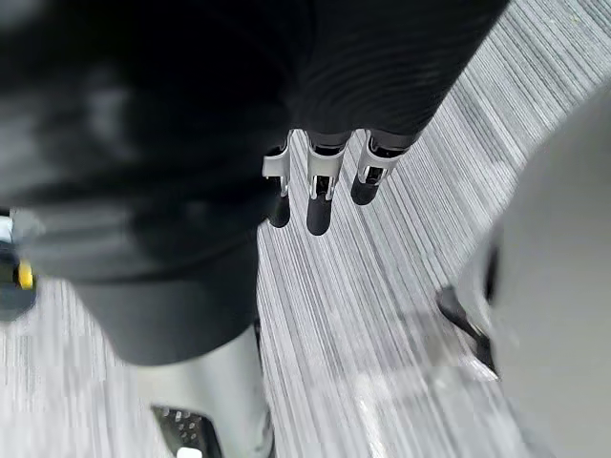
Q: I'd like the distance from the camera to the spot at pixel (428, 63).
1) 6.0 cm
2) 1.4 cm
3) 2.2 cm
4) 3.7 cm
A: 1) 6.0 cm
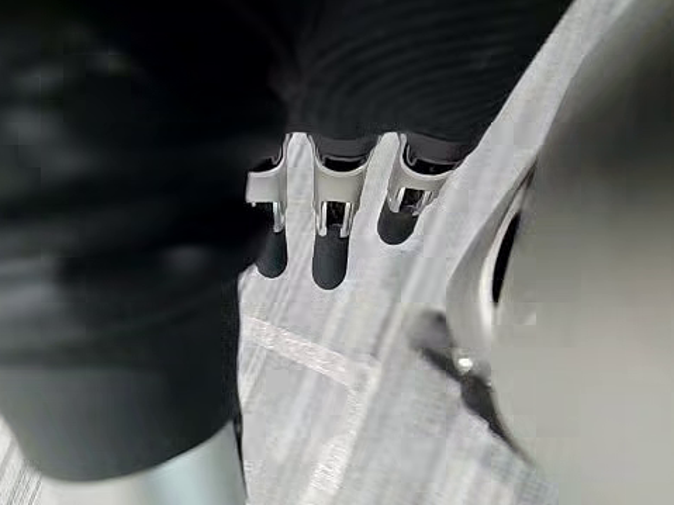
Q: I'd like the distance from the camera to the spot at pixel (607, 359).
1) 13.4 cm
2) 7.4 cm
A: 2) 7.4 cm
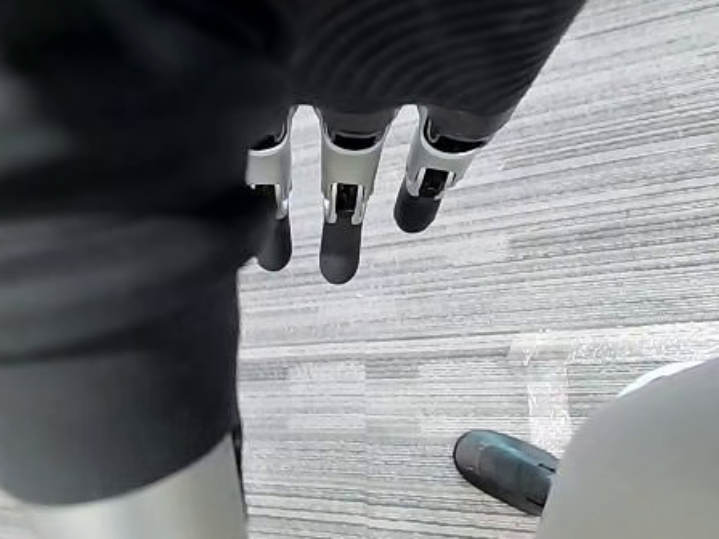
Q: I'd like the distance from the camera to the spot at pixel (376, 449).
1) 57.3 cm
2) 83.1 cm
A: 1) 57.3 cm
